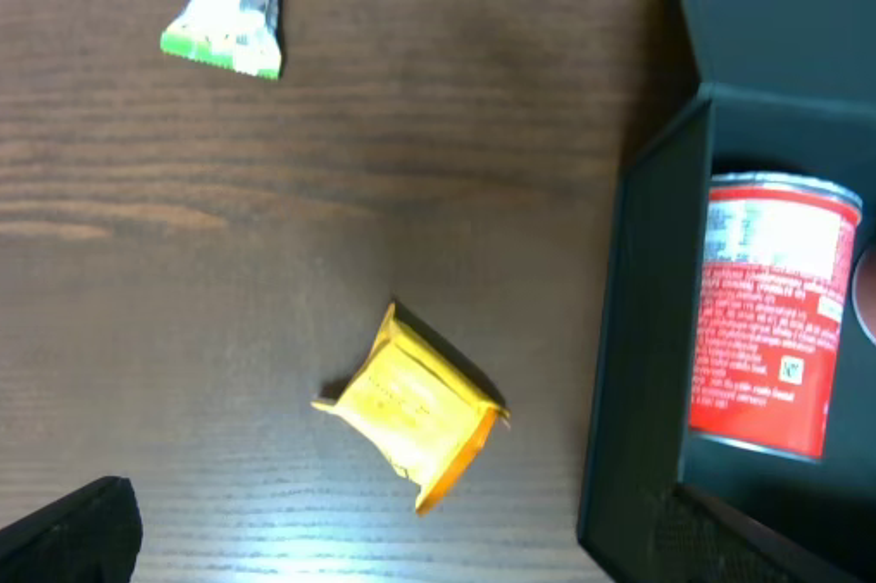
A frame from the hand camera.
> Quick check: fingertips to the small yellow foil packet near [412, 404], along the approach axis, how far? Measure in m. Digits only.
0.130
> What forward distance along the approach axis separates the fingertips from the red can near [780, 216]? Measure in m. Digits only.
0.129
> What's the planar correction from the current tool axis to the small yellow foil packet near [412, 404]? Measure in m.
right by 0.010, down by 0.071
